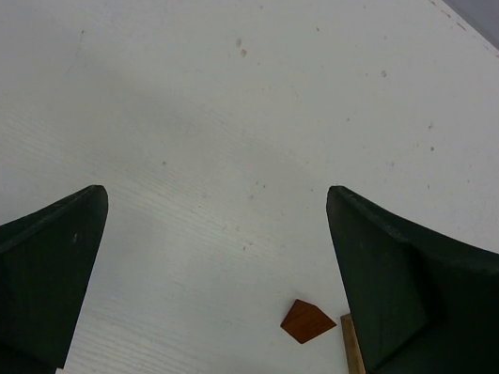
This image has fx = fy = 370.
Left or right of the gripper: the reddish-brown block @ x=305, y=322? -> right
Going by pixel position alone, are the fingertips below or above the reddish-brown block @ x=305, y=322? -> above
